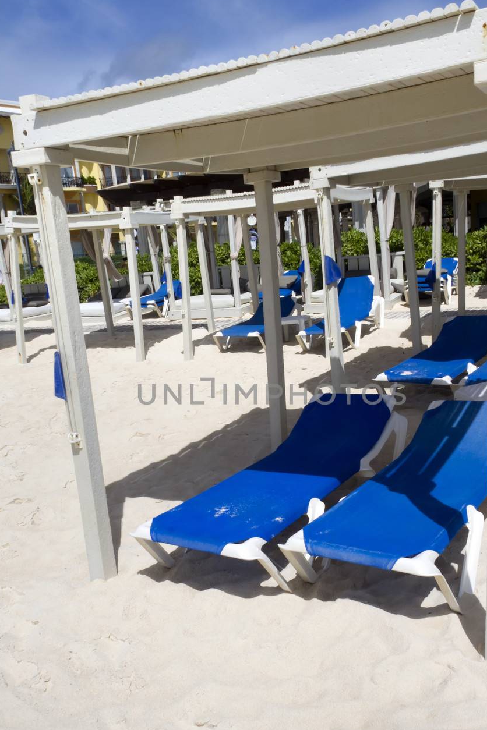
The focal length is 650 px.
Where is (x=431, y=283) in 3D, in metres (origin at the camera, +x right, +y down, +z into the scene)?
(3.01, -1.30, 10.29)

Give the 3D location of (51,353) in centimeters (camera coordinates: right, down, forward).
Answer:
(-330, -19, 1131)

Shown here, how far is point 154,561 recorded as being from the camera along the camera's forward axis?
158 inches

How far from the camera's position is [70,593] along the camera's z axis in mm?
3746

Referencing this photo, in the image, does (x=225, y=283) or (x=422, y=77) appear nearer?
(x=422, y=77)

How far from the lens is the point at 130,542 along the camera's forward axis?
429 cm

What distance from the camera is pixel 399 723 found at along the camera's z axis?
8.12 ft

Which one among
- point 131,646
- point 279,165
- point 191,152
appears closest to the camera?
point 131,646

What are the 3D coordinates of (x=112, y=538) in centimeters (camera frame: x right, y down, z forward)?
(-82, 108, 402)

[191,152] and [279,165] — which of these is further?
[279,165]

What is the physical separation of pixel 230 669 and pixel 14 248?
957cm

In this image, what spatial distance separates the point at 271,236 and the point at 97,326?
950cm

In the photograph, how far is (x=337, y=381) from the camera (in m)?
6.60

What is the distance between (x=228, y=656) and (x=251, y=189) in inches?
211

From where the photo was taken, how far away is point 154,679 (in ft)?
9.69

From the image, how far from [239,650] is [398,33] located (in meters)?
2.80

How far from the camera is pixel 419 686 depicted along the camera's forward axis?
8.71 feet

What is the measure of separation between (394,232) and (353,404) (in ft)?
43.6

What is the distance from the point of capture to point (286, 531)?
425cm

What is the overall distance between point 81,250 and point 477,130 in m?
35.3

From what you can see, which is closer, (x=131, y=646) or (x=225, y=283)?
(x=131, y=646)

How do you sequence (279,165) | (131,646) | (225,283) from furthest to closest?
(225,283), (279,165), (131,646)

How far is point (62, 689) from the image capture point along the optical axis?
2956mm
